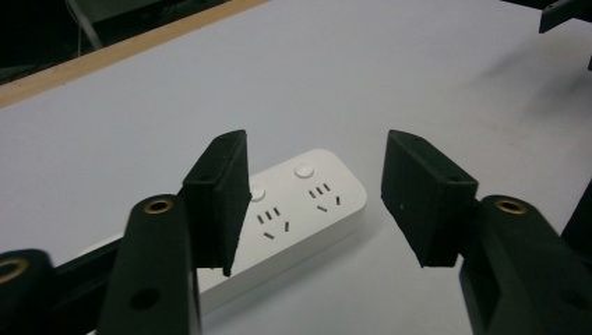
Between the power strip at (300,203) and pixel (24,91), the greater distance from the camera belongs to pixel (24,91).
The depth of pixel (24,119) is 0.35 meters.
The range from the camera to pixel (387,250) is 0.23 meters.
